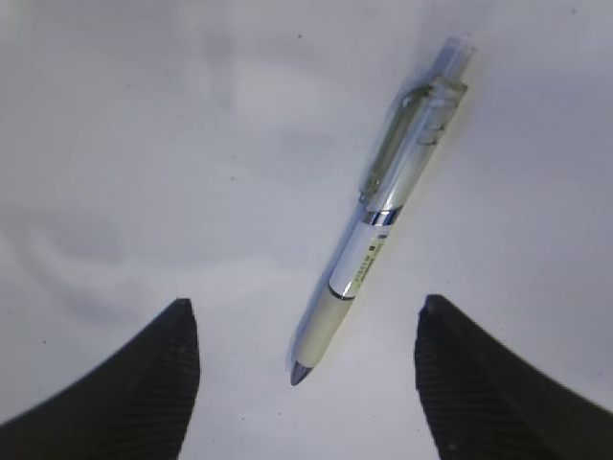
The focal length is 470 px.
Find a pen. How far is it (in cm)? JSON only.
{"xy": [426, 107], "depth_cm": 14.2}
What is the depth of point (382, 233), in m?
0.161
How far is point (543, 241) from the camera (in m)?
0.167
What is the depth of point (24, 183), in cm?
18.1
